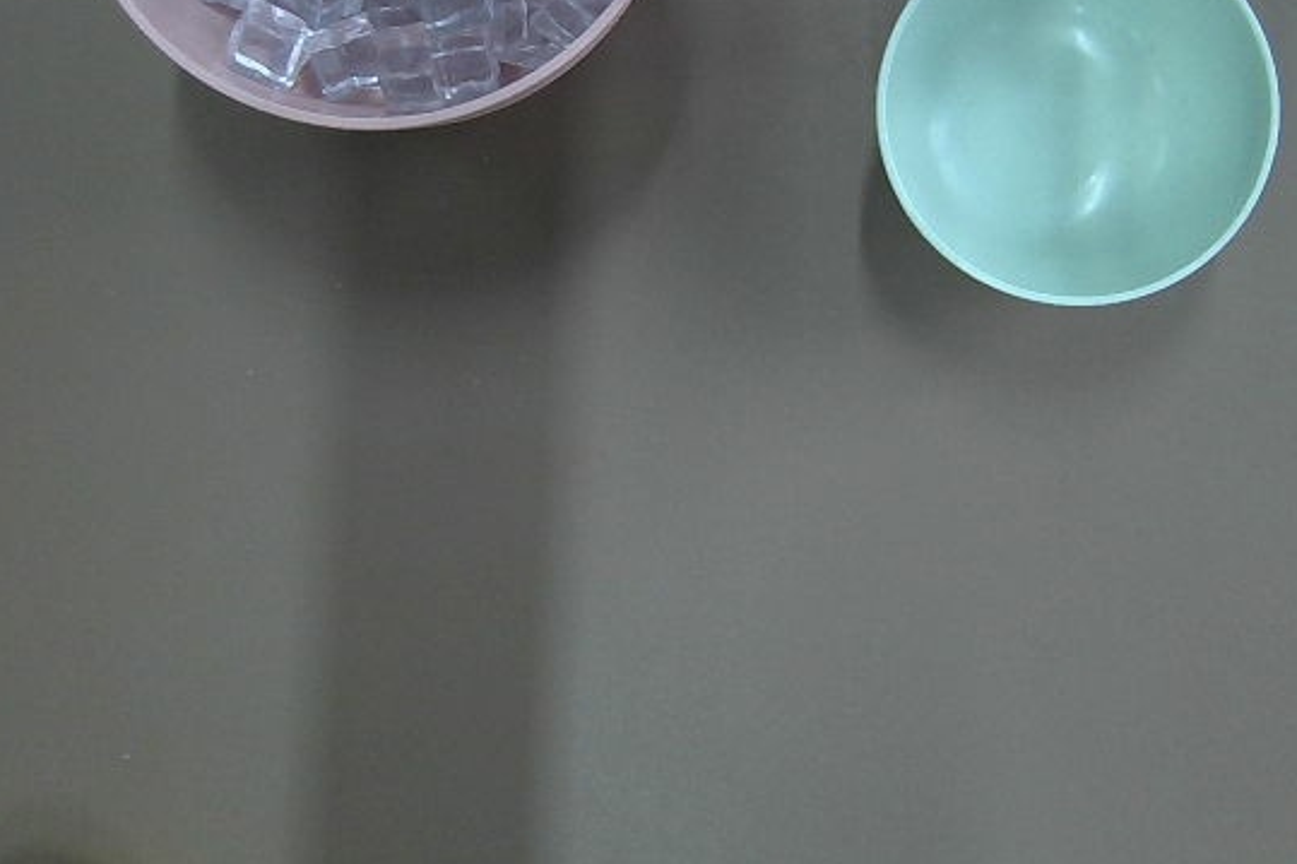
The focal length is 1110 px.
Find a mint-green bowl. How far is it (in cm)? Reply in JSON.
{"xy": [1079, 87], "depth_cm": 42.7}
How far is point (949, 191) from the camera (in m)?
0.422
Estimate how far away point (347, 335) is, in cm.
44.0
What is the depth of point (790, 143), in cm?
43.8
